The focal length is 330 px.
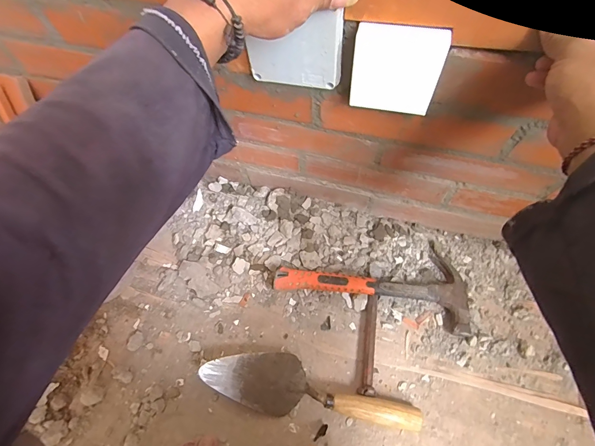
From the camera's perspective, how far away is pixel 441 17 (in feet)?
0.992

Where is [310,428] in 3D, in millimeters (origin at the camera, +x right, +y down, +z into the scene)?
(19, 301, 483)

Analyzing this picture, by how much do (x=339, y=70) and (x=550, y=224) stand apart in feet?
0.838

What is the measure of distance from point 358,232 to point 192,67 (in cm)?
43.7

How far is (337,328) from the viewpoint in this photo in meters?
0.544

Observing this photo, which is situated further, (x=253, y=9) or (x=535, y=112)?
(x=535, y=112)

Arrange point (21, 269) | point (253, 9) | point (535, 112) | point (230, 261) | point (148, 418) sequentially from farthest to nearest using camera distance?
point (230, 261), point (148, 418), point (535, 112), point (253, 9), point (21, 269)

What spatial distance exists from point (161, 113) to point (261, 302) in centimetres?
40.6

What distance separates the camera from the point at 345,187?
58.8 centimetres

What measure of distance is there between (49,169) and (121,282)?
1.503ft

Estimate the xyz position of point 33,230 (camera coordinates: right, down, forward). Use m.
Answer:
(-0.141, 0.004, 0.177)

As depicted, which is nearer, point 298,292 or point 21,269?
point 21,269

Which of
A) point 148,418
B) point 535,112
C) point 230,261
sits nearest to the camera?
point 535,112

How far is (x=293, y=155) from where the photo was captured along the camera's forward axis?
545 mm

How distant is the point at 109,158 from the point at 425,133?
36.6cm

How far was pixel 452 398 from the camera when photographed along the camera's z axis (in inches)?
19.43

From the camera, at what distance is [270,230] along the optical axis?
2.019 feet

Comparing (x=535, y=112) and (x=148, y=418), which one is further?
(x=148, y=418)

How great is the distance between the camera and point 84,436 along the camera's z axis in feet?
1.611

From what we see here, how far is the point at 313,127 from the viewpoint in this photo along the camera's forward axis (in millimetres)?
463

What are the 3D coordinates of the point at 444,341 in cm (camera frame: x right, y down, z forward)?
(23.3, 18.8, 52.6)

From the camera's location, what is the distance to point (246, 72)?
413mm

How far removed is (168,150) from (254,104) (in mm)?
271
